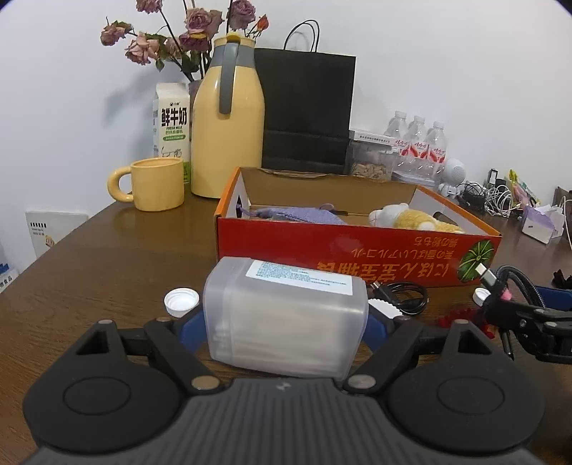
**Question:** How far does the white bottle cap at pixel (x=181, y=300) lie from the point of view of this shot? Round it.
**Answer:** 8 inches.

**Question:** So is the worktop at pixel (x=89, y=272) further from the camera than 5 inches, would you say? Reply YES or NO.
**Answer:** YES.

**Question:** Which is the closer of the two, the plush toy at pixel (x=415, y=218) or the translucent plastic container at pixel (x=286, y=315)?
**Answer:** The translucent plastic container.

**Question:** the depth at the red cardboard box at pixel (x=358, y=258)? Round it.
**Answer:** 9 inches.

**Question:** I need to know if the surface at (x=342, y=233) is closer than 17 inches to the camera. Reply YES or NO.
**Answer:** YES.

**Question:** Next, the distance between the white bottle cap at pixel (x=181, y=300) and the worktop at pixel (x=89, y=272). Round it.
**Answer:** 5 inches.

